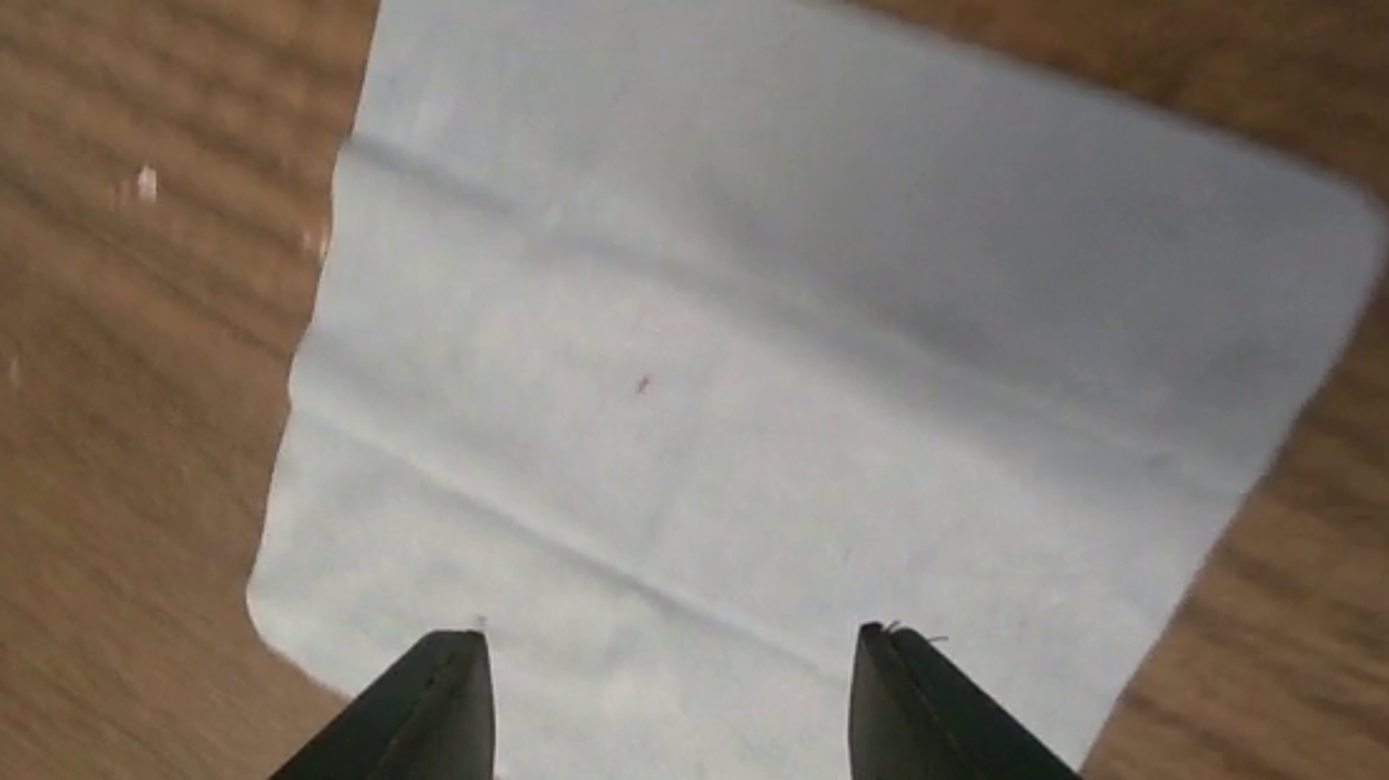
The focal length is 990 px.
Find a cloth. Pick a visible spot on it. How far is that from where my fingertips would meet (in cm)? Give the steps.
Where the fingertips would meet: pixel (670, 686), depth ≈ 9.5 cm
Cloth: pixel (814, 386), depth ≈ 13.9 cm
Ahead = object depth - fingertip depth = 13.9 - 9.5 = 4.4 cm
Right of the fingertips ≈ 2.1 cm
Down from the fingertips ≈ -2.7 cm
Straight-line distance = √(ahead² + right² + down²) = √(4.4² + 2.1² + (-2.7)²) = 5.6 cm
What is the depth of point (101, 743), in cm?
20.4
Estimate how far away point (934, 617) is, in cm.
14.2
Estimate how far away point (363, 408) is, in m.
0.162
